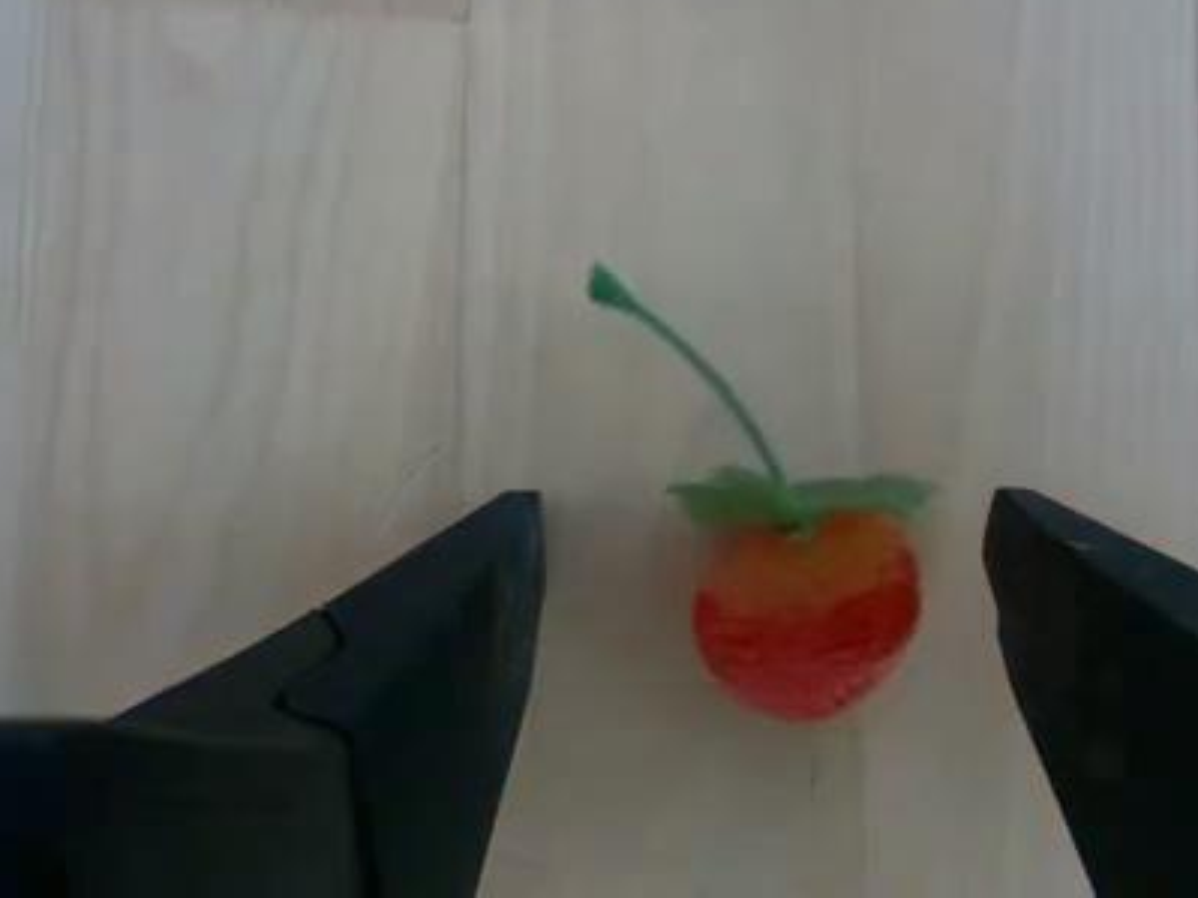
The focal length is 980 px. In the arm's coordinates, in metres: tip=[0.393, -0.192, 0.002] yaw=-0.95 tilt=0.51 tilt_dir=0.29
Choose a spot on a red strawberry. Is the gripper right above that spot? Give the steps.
Red strawberry: pixel (803, 611)
Spot straight below the gripper: (741, 535)
Offset right in the image ≈ 0.003 m
Offset up in the image ≈ -0.007 m
Image right, in the arm's axes = (cos(yaw), sin(yaw)) = (cos(-0.95), sin(-0.95)) = (0.582, -0.813)
Image up, in the arm's axes = (-sin(yaw), cos(yaw)) = (0.813, 0.582)
Move = offset right × image right + offset up × image up = 0.003 × (0.582, -0.813) + (-0.007) × (0.813, 0.582) = (-0.004, -0.007) m
New position = tip + move = (0.393, -0.192) + (-0.004, -0.007) = (0.389, -0.199) m
Distance to move = √((-0.004)² + (-0.007)²) = 0.008 m
Lined up (within 0.02 m)? 0.008 < 0.02, so yes
